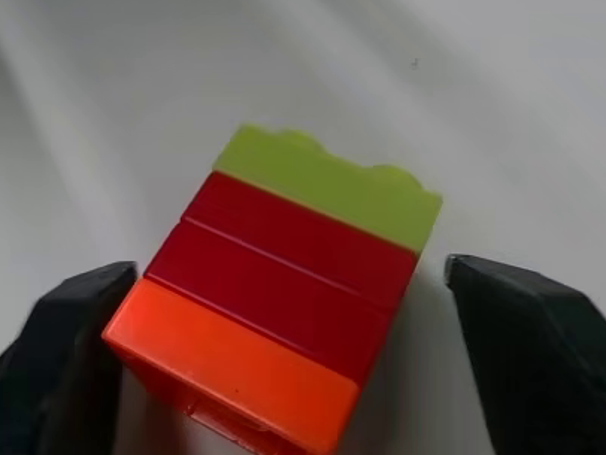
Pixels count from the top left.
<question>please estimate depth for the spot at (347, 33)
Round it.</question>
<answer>6 in</answer>
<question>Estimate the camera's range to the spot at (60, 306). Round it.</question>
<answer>3 in</answer>
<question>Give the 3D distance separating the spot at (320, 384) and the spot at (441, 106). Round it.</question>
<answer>3 in</answer>
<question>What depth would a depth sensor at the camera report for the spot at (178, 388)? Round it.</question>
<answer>3 in</answer>
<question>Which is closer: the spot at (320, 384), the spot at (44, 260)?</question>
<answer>the spot at (320, 384)</answer>
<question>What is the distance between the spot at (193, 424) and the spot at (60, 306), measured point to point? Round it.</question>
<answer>1 in</answer>
